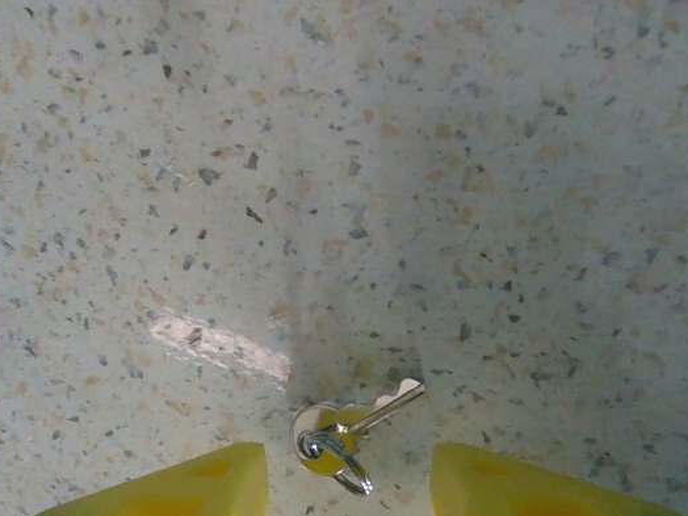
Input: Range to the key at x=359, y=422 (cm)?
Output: about 10.0 centimeters
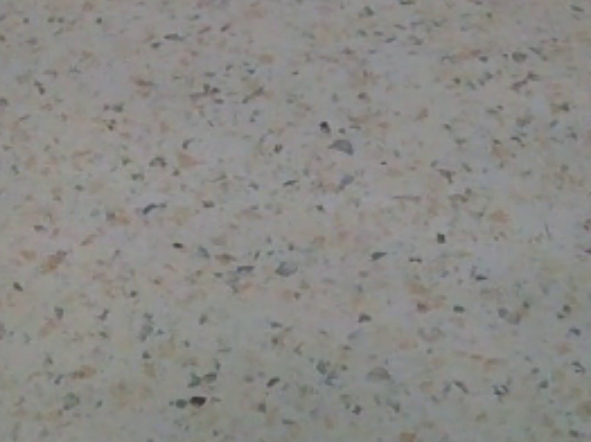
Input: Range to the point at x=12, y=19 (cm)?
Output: about 22.8 centimeters
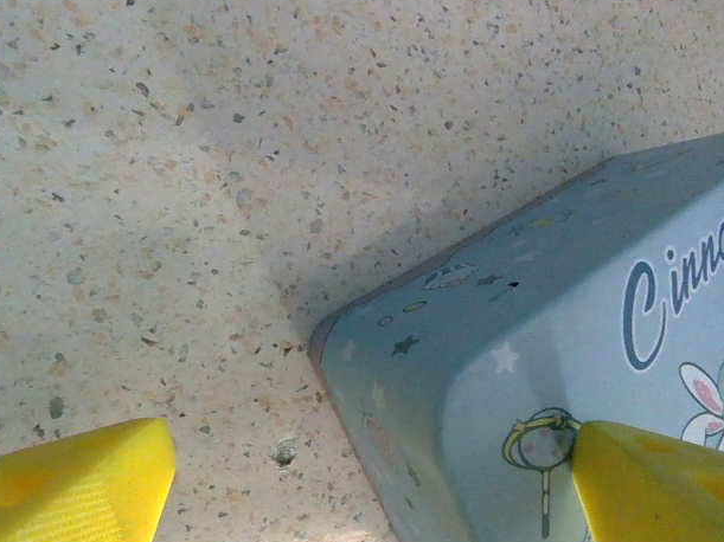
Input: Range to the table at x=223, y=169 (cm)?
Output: about 13.3 centimeters
